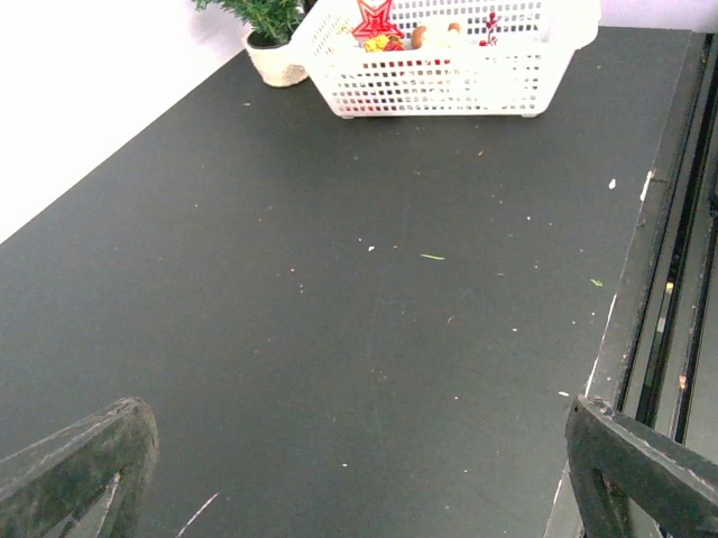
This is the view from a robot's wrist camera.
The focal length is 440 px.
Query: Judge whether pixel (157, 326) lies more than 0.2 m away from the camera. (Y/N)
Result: Y
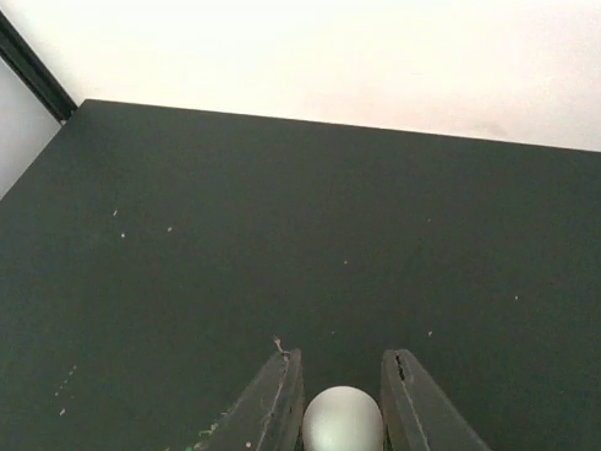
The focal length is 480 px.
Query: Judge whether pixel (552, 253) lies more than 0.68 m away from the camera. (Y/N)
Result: N
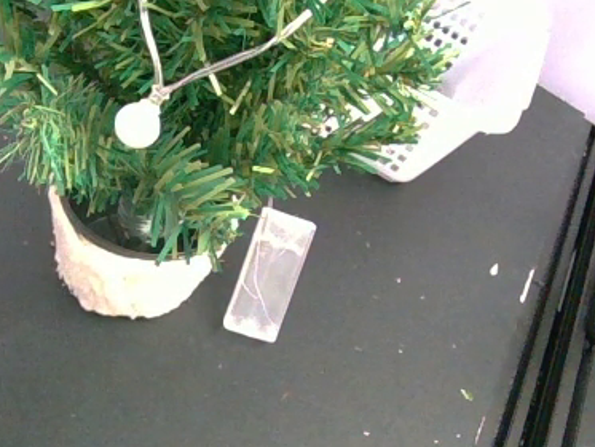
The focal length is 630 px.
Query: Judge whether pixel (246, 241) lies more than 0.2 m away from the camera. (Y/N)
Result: Y
